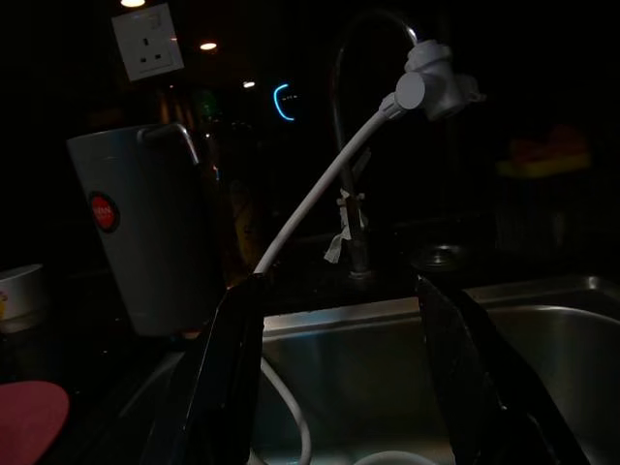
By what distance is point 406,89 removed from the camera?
0.311m

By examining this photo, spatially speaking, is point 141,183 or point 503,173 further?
point 503,173

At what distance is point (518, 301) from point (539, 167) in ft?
0.504

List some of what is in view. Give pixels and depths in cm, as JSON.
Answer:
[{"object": "faucet", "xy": [348, 180], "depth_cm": 48.2}]

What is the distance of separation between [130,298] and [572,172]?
52.5 cm

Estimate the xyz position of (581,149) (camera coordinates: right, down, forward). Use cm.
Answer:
(30.4, -8.7, 43.9)

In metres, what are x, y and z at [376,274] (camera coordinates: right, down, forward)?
(0.086, 0.062, 0.514)

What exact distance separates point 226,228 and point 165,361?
0.175 meters

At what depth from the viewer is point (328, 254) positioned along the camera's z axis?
20.02 inches

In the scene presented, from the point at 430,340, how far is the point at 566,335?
1.323ft

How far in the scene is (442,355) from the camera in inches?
3.51

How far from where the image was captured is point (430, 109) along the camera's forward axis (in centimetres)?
32.2

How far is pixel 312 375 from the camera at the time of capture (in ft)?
1.519

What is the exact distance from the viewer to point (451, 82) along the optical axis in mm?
318

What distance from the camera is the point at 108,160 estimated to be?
40.3cm

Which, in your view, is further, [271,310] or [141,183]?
[271,310]

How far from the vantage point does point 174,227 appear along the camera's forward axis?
17.29 inches
